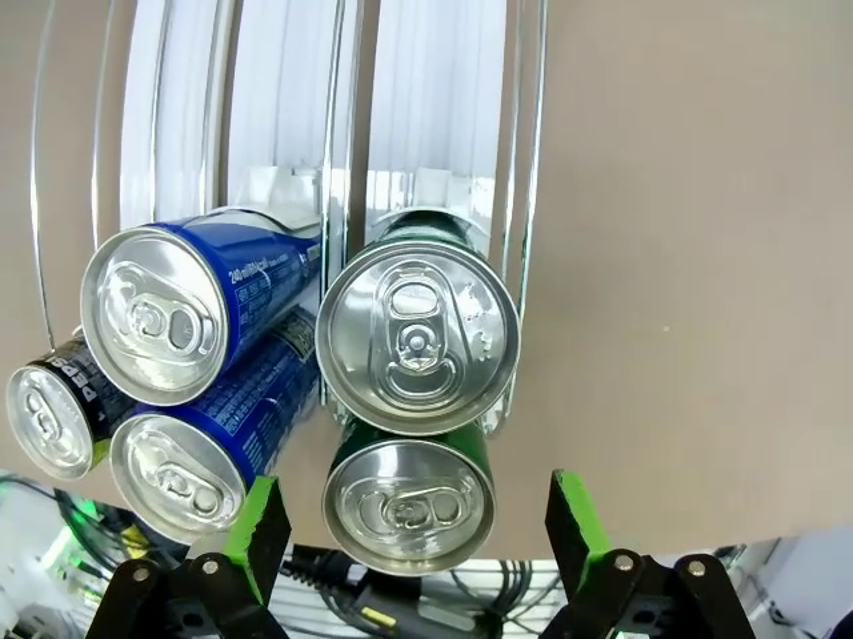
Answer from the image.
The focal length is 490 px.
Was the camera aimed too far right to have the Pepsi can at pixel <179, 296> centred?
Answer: Yes
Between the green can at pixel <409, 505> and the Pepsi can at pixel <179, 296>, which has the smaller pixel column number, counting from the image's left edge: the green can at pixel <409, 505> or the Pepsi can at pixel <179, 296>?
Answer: The Pepsi can
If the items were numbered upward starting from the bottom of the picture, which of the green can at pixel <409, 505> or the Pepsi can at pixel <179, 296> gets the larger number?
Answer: The Pepsi can
